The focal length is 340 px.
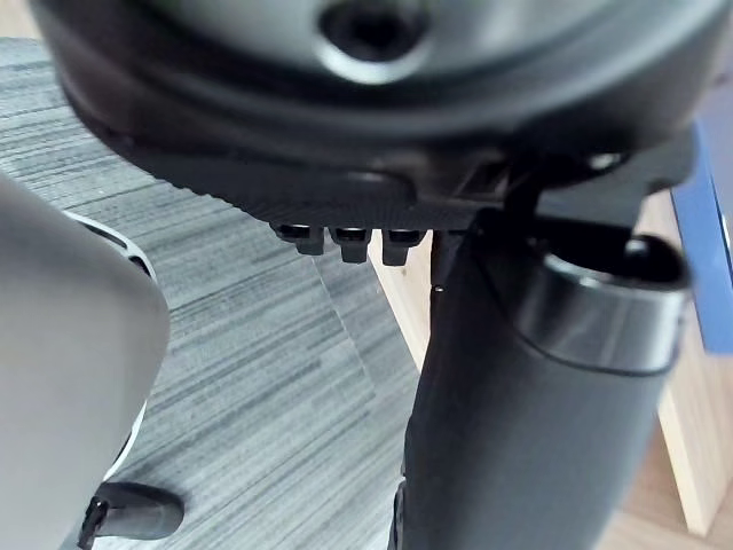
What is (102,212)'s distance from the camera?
489 millimetres

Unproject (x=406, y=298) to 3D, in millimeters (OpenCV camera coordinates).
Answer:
(51, 11, 689)

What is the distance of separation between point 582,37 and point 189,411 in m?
0.635

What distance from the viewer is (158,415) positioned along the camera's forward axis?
0.518 m

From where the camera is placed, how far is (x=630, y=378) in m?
0.039

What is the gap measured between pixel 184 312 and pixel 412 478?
56.8cm

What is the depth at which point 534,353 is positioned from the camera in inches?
1.61

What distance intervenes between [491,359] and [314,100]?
3.9cm

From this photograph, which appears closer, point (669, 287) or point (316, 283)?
point (669, 287)

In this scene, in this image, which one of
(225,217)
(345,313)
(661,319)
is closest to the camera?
(661,319)

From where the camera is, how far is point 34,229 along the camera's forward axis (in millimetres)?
119

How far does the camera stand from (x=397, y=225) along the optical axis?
77 mm

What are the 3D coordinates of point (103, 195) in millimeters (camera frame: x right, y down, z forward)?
(-398, -141, 489)

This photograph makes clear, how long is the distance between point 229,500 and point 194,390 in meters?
0.196

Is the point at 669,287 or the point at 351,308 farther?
the point at 351,308

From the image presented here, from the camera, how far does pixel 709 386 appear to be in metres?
0.390

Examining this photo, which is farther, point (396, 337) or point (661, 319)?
point (396, 337)

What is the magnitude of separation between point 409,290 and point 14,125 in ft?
2.077

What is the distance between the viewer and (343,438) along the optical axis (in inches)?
26.42

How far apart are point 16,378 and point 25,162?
0.538 meters

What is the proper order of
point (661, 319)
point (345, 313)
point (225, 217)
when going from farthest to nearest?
point (345, 313), point (225, 217), point (661, 319)

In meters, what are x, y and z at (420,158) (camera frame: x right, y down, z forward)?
(0.005, -0.018, 0.046)

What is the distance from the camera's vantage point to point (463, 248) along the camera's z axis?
50mm
